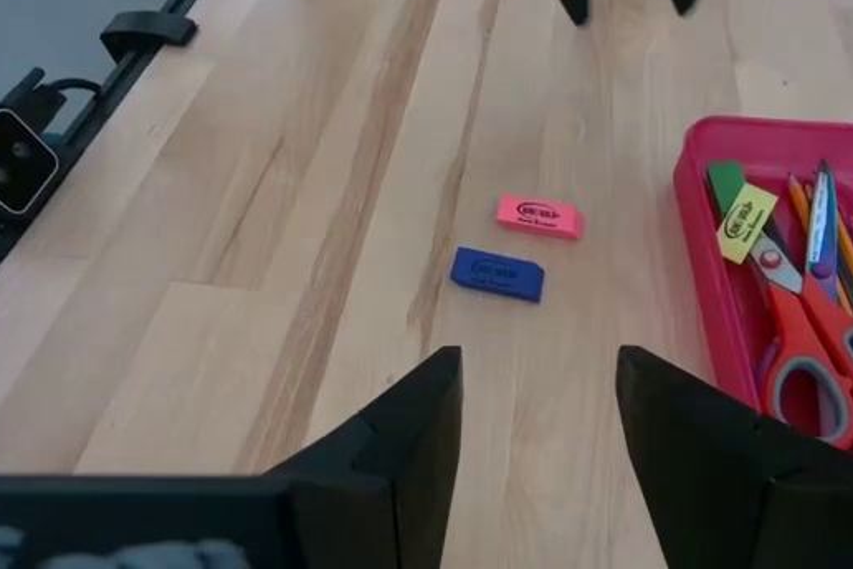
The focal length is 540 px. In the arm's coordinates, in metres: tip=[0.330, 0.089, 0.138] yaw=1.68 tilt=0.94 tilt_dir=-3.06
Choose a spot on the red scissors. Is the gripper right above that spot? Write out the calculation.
Red scissors: pixel (838, 348)
Spot straight below the gripper: (502, 506)
Gap right in the picture ≈ 0.160 m
Gap up in the picture ≈ 0.066 m
Picture right, in the arm's axes = (cos(yaw), sin(yaw)) = (cos(1.68), sin(1.68)) = (-0.109, 0.994)
Picture up, in the arm's axes = (-sin(yaw), cos(yaw)) = (-0.994, -0.109)
Move = gap right × picture right + gap up × picture up = 0.160 × (-0.109, 0.994) + 0.066 × (-0.994, -0.109) = (-0.083, 0.152) m
New position = tip + move = (0.330, 0.089) + (-0.083, 0.152) = (0.247, 0.241) m
Distance to move = √((-0.083)² + 0.152²) = 0.173 m
Lined up (within 0.02 m)? 0.173 ≥ 0.02, so no
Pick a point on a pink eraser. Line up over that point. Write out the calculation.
Pink eraser: pixel (538, 215)
Spot straight below the gripper: (502, 506)
Gap right in the picture ≈ 0.023 m
Gap up in the picture ≈ 0.157 m
Picture right, in the arm's axes = (cos(yaw), sin(yaw)) = (cos(1.68), sin(1.68)) = (-0.109, 0.994)
Picture up, in the arm's axes = (-sin(yaw), cos(yaw)) = (-0.994, -0.109)
Move = gap right × picture right + gap up × picture up = 0.023 × (-0.109, 0.994) + 0.157 × (-0.994, -0.109) = (-0.159, 0.006) m
New position = tip + move = (0.330, 0.089) + (-0.159, 0.006) = (0.171, 0.095) m
Distance to move = √((-0.159)² + 0.006²) = 0.159 m
Lined up to begin with (within 0.02 m)? 0.159 ≥ 0.02, so no
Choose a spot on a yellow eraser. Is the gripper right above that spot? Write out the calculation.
Yellow eraser: pixel (739, 230)
Spot straight below the gripper: (502, 506)
Gap right in the picture ≈ 0.134 m
Gap up in the picture ≈ 0.141 m
Picture right, in the arm's axes = (cos(yaw), sin(yaw)) = (cos(1.68), sin(1.68)) = (-0.109, 0.994)
Picture up, in the arm's axes = (-sin(yaw), cos(yaw)) = (-0.994, -0.109)
Move = gap right × picture right + gap up × picture up = 0.134 × (-0.109, 0.994) + 0.141 × (-0.994, -0.109) = (-0.155, 0.118) m
New position = tip + move = (0.330, 0.089) + (-0.155, 0.118) = (0.175, 0.207) m
Distance to move = √((-0.155)² + 0.118²) = 0.195 m
Lined up (within 0.02 m)? 0.195 ≥ 0.02, so no
